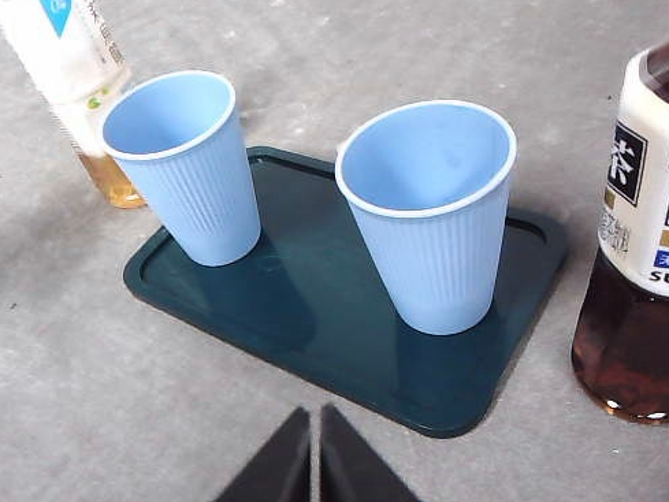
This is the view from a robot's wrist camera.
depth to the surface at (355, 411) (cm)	33
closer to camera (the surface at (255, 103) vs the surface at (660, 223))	surface at (660, 223)
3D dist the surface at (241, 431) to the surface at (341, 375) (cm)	6
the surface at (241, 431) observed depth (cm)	34
